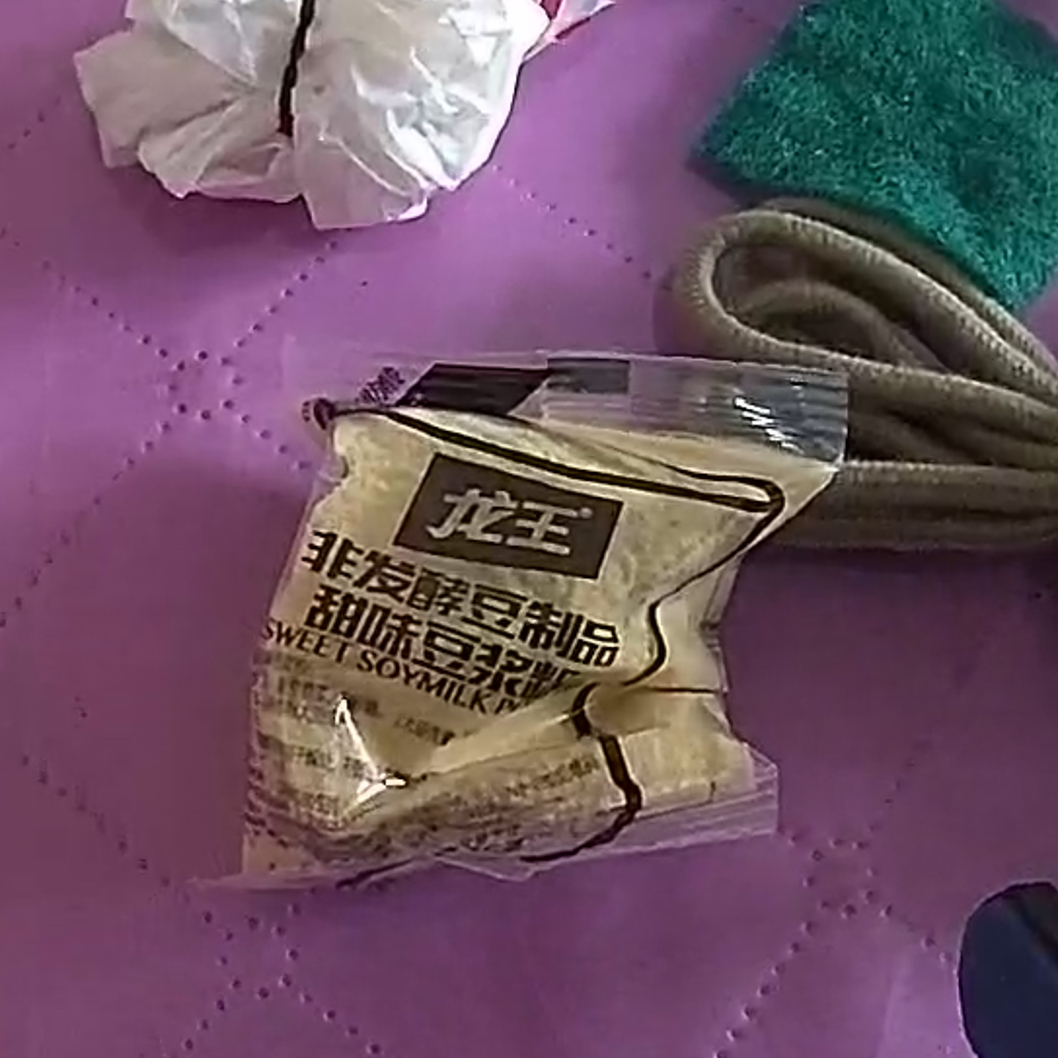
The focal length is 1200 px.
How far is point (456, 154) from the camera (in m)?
0.17
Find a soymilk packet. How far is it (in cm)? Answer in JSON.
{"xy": [505, 640], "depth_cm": 13.6}
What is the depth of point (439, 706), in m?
0.14
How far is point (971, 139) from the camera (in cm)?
18.2
